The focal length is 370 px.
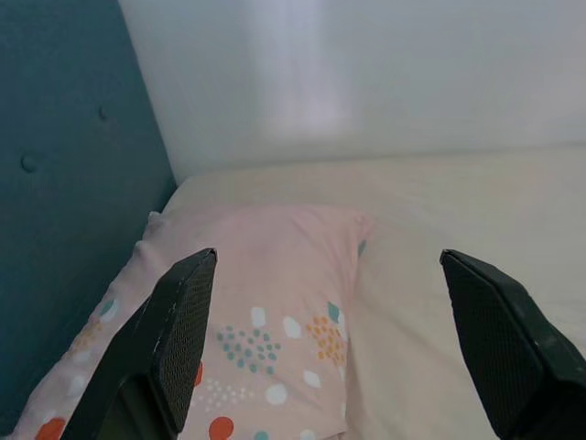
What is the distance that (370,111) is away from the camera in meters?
0.906

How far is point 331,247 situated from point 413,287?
178mm

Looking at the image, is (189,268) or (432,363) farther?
(432,363)

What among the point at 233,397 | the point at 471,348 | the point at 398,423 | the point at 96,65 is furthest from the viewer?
the point at 96,65

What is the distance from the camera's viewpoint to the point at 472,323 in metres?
0.093

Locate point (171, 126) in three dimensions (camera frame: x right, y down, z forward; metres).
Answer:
(-0.301, -0.219, 0.922)

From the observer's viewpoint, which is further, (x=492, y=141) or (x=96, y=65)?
(x=492, y=141)

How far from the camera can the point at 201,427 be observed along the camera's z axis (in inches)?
12.30

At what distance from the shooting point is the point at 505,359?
78 mm

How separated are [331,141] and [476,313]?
0.884 m

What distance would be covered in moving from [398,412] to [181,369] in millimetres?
447

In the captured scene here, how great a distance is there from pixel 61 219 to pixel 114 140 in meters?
0.221

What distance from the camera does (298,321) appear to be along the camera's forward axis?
1.332 feet

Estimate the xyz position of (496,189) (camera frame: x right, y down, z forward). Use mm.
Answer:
(440, -55, 804)

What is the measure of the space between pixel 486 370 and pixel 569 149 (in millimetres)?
1055

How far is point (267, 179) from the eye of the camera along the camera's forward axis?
90.2 centimetres

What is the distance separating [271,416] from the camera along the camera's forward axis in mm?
312

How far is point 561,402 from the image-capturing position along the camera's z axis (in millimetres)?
66

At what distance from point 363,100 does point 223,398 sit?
0.749m

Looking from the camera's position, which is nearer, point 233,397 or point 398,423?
point 233,397

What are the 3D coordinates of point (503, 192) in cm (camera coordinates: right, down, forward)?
(44.7, -4.6, 79.1)

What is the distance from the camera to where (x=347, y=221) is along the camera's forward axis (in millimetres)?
603

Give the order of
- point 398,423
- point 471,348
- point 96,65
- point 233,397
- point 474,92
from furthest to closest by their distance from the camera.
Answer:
point 474,92, point 96,65, point 398,423, point 233,397, point 471,348
